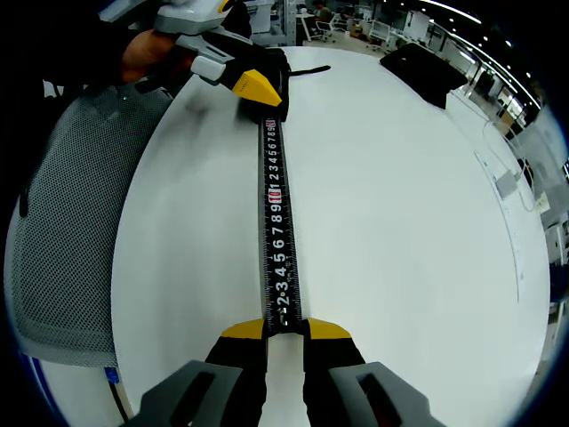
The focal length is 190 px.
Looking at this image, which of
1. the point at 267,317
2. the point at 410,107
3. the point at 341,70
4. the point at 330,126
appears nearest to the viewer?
the point at 267,317

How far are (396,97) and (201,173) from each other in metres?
0.345

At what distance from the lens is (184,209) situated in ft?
0.531

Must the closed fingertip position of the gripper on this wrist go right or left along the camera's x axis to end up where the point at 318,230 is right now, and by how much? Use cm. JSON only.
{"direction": "right", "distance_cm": 2.2}

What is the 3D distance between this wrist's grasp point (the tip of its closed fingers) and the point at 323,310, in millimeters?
24

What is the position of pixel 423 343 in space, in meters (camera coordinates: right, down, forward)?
(0.124, 0.107, 0.111)

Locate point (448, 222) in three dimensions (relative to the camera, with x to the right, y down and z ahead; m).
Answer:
(0.180, -0.003, 0.152)

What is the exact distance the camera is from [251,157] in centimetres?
18.2

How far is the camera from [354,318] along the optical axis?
125 mm

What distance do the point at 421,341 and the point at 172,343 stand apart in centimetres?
21.9

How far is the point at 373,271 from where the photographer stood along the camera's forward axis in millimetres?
139

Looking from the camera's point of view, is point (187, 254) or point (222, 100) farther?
point (222, 100)

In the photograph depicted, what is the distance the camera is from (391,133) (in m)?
0.198

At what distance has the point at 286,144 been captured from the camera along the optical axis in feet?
0.620

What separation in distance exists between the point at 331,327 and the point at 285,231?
70 mm

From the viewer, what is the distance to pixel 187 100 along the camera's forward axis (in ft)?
0.809

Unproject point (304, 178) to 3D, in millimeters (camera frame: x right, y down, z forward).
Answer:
(17, -44, 171)

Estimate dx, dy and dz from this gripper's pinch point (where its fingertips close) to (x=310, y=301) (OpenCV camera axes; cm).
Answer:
(1.4, -0.6, 0.6)

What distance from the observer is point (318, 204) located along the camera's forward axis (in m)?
0.161

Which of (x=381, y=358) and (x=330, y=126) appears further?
(x=330, y=126)

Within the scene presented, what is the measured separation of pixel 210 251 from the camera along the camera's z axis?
0.147 meters

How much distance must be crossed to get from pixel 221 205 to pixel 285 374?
0.499 feet

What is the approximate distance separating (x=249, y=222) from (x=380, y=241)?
0.114 m

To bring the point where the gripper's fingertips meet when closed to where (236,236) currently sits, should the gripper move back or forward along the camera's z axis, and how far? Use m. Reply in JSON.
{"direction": "forward", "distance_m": 0.026}

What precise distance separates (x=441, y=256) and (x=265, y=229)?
0.172 metres

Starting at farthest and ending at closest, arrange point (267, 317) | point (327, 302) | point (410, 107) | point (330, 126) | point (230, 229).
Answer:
point (410, 107) → point (330, 126) → point (230, 229) → point (327, 302) → point (267, 317)
